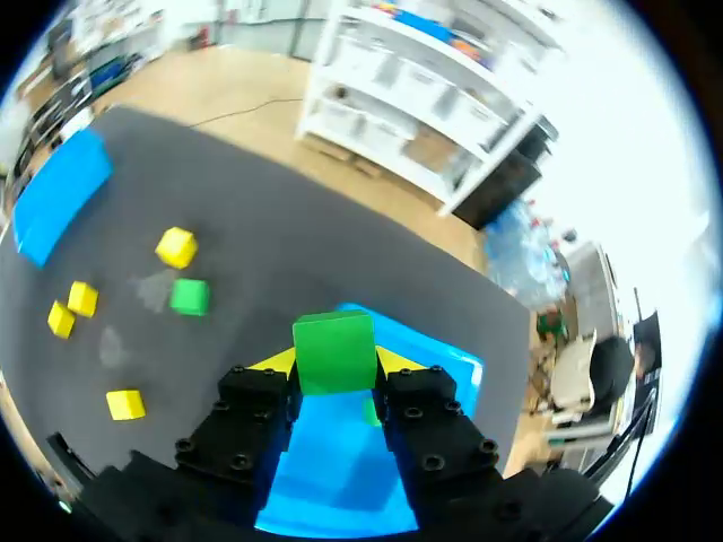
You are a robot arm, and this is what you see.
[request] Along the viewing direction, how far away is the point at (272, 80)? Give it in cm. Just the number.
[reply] 176.7
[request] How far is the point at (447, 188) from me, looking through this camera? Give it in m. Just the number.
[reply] 1.408
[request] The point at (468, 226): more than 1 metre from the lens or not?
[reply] Yes
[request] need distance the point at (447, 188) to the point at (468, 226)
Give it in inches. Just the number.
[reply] 13.0
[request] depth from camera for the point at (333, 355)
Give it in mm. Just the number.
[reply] 93
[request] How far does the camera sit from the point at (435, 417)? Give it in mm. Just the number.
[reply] 61
